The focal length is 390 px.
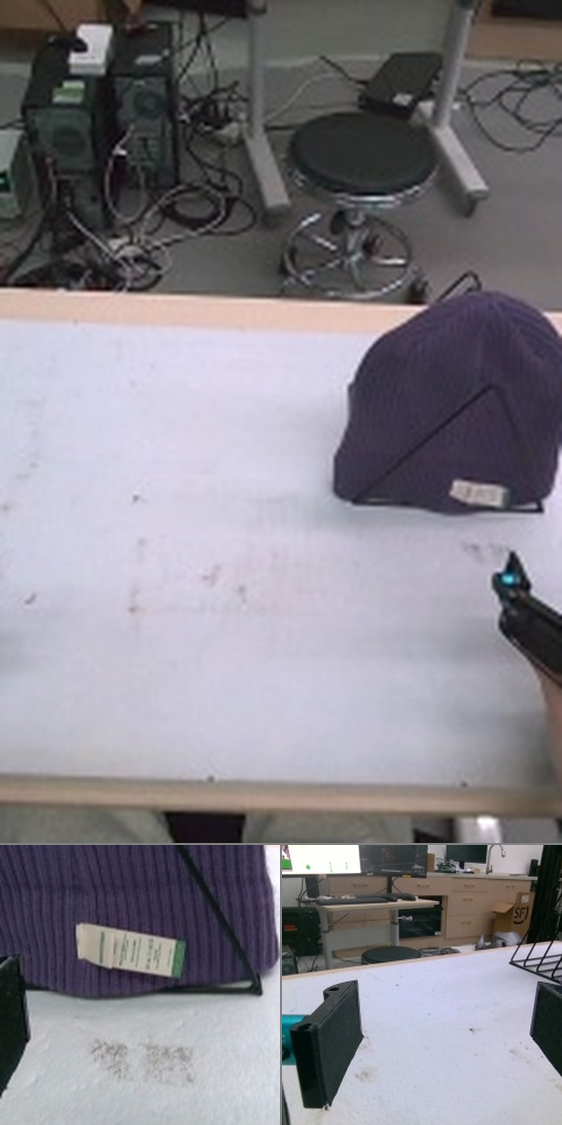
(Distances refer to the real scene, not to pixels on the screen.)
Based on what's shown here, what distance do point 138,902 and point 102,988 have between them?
0.054 meters

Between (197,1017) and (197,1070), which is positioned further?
(197,1017)

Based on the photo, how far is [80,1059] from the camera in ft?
0.641

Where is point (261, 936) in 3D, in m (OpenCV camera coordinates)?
(0.065, -0.026, 0.209)

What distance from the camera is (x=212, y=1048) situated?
0.633 ft

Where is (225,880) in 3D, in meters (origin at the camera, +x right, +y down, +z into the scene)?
(0.042, -0.052, 0.191)

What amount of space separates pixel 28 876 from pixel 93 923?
0.042 m

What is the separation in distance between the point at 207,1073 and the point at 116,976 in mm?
73

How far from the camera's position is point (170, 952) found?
210mm

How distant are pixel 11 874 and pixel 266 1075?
0.524ft

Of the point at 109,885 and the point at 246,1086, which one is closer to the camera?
the point at 246,1086

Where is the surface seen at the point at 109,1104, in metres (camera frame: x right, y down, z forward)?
(-0.013, 0.051, 0.174)

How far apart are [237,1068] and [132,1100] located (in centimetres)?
5.0

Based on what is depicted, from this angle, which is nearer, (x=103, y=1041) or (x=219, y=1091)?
(x=219, y=1091)

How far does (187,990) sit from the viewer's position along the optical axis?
0.749ft

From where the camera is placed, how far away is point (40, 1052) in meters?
0.201

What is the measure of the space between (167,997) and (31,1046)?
3.07 inches

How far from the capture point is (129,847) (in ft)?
0.611

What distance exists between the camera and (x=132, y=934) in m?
0.207

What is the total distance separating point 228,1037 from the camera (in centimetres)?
19.8

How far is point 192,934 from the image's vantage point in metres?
0.208
